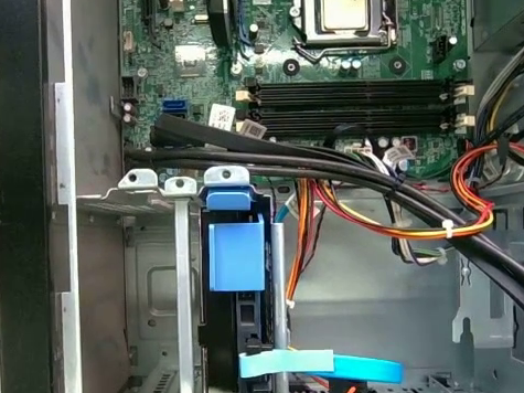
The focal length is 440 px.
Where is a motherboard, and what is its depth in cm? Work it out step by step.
Pixel: (303, 54)
Endpoints: (121, 75), (468, 75)
Size in the image = 468 - 121 = 347 px
Actual size ≈ 24.5 cm
Depth = focal length × actual size / size in the image = 440 × 24.5 / 347 = 31.1 cm
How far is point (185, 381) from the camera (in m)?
0.173
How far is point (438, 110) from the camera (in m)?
0.299
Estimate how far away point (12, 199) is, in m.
0.151
